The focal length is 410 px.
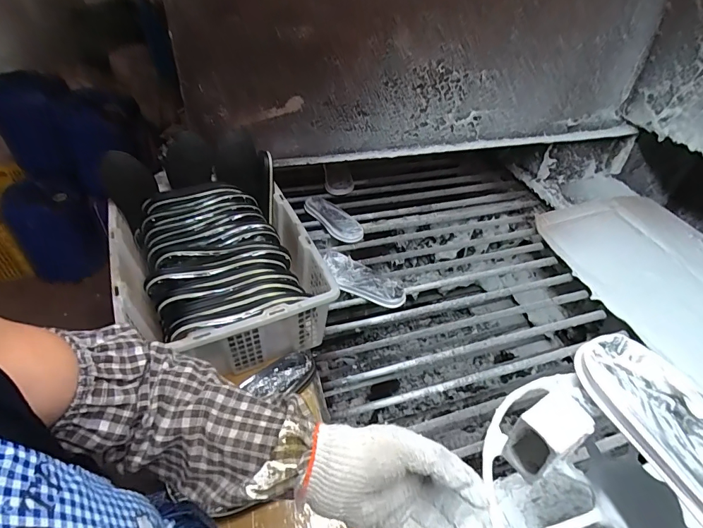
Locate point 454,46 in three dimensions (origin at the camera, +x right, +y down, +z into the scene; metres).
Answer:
(0.259, -0.544, 1.016)

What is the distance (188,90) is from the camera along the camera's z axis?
0.899 m

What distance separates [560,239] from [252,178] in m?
0.878

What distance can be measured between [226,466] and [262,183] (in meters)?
0.718

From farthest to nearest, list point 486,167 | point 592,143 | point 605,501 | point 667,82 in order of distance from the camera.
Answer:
point 486,167 → point 592,143 → point 667,82 → point 605,501

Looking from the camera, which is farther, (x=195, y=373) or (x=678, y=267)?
(x=678, y=267)

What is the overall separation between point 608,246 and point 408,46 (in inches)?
30.03

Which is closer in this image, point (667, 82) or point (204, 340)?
point (204, 340)

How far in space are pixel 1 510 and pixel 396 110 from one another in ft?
3.488

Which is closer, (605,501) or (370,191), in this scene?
(605,501)

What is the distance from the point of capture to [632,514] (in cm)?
38.0

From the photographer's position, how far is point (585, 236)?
116.9 cm

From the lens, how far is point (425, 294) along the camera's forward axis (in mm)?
1479

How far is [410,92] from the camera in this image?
3.454ft

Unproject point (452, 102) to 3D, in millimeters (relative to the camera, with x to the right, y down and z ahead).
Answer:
(277, -443, 1111)

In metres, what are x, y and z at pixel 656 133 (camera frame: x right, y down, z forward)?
(0.927, -0.397, 1.234)

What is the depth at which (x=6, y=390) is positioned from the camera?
0.790ft

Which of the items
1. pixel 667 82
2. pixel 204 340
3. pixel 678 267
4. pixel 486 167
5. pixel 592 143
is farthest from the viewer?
pixel 486 167

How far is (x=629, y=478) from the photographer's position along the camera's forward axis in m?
0.400

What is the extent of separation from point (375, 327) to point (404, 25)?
94.3cm

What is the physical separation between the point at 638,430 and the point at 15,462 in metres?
0.421

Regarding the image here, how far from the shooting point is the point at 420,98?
3.516 ft

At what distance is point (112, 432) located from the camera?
340 mm
